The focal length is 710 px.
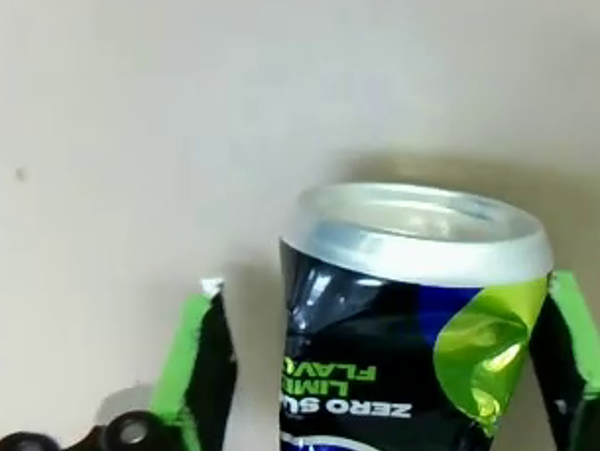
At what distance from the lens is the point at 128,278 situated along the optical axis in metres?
0.181

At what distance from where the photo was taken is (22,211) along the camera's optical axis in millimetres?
184

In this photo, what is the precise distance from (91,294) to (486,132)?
109 millimetres

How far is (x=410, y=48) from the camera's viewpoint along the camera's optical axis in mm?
149

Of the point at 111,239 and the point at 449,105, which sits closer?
the point at 449,105

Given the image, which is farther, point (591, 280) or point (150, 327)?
point (150, 327)

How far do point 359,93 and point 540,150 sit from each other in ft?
0.137

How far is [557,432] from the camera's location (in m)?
0.120

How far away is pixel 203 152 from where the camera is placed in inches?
6.57

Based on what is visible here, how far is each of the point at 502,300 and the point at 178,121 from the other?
0.089 m

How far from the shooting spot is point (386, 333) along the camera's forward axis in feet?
0.378

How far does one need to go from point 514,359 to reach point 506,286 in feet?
0.048

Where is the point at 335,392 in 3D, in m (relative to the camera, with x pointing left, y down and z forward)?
(-0.006, 0.029, 0.120)

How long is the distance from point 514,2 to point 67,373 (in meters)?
0.152

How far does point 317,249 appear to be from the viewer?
116 millimetres

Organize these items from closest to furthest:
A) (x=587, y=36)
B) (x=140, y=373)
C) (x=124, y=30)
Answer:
(x=587, y=36) → (x=124, y=30) → (x=140, y=373)

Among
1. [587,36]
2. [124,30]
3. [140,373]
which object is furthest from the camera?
[140,373]

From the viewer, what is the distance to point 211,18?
0.518ft

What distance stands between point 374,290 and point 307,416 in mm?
27

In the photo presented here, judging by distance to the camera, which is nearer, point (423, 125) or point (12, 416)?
point (423, 125)

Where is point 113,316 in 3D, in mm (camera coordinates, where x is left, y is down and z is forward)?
(50, 24, 185)

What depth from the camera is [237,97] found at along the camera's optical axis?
0.161 metres

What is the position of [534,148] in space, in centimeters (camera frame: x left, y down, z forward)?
(-5.1, -1.6, 14.9)
